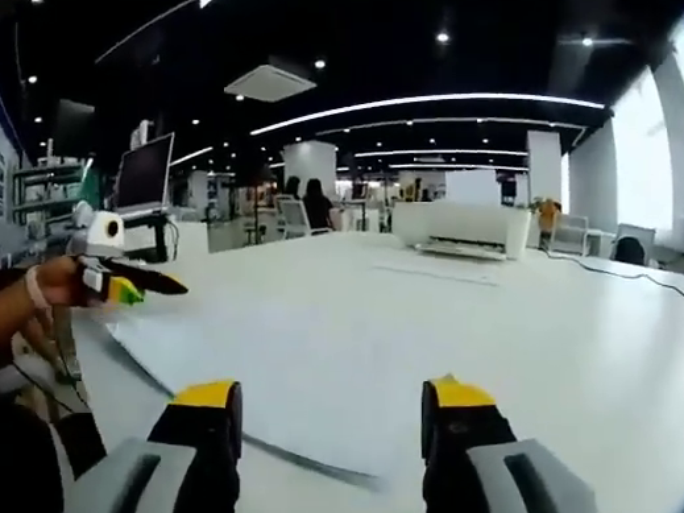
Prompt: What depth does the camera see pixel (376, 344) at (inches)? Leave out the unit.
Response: 11.0

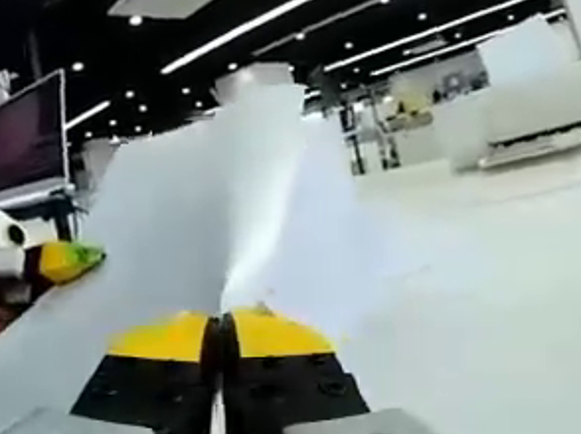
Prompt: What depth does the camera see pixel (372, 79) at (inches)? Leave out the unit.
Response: 215.2

